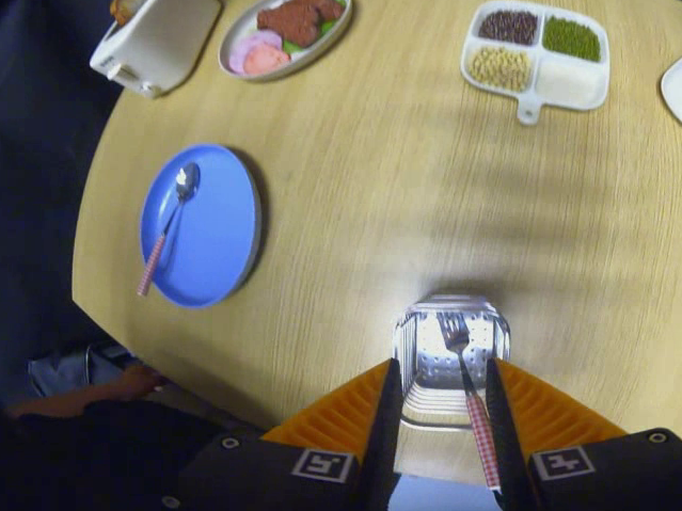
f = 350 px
Query: In this picture, how far from the camera is the blue plate at (209, 234)? Reply in plain English.
Result: 396 millimeters from the camera.
Query: In this picture, how far from the camera is the spot at (249, 53)? Reply in plain English.
Result: 392 millimeters from the camera.
Query: In this picture, how far from the camera is the white four-compartment tray at (536, 58)? Reply in plain English.
Result: 259 millimeters from the camera.
Query: In this picture, how far from the camera is the spot at (537, 426)? Reply in plain English.
Result: 83 millimeters from the camera.
Query: In this picture, how far from the camera is the spot at (185, 98)? Reply in plain English.
Result: 455 millimeters from the camera.
Query: In this picture, how far from the camera is the spot at (192, 370)? Reply in plain English.
Result: 417 millimeters from the camera.
Query: What's the distance from my viewpoint to the spot at (213, 121)? Reply in plain English.
Result: About 421 millimeters.
Query: Who's closer to the camera, the spot at (196, 102) or the spot at (548, 77)? Reply in plain English.
Result: The spot at (548, 77), I think.
